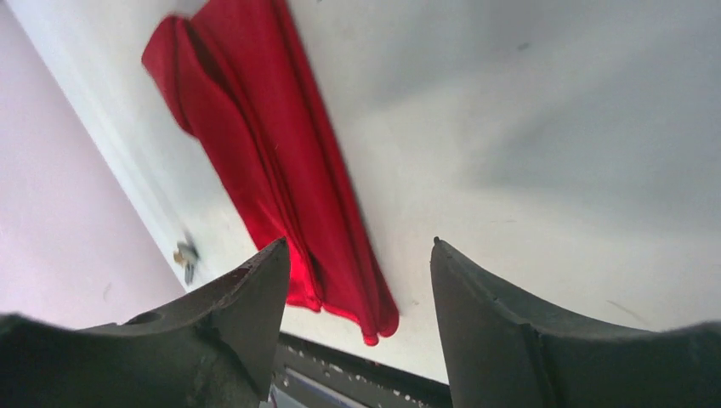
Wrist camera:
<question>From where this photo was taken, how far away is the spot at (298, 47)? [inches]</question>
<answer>Around 7.7 inches.</answer>
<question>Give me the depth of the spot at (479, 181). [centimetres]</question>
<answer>That's 16.1 centimetres.</answer>
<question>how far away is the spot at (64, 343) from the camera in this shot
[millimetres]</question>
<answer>40 millimetres from the camera.</answer>
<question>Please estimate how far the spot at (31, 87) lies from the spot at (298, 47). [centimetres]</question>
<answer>Around 83.1 centimetres, point to point.</answer>
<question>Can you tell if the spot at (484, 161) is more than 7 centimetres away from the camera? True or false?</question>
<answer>true</answer>
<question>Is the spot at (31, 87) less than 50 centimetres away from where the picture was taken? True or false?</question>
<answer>false</answer>
